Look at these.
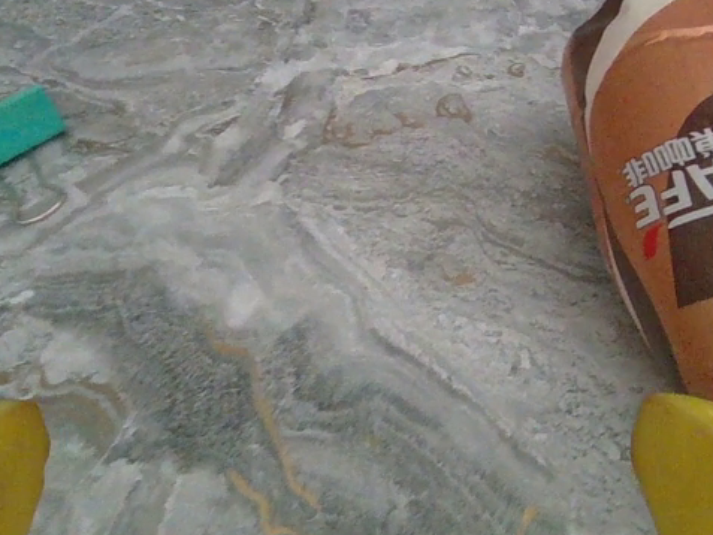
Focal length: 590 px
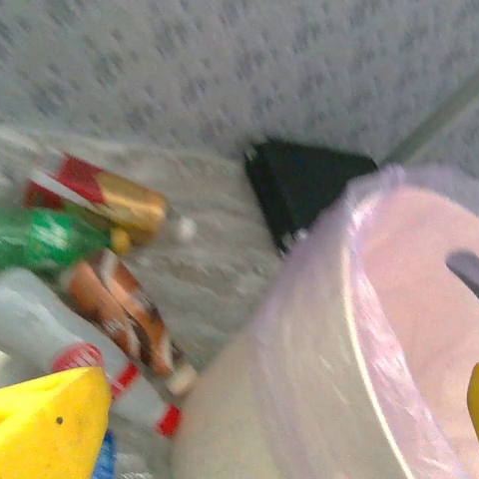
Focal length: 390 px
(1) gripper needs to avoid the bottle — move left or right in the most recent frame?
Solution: right
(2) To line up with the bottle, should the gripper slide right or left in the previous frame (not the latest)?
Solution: right
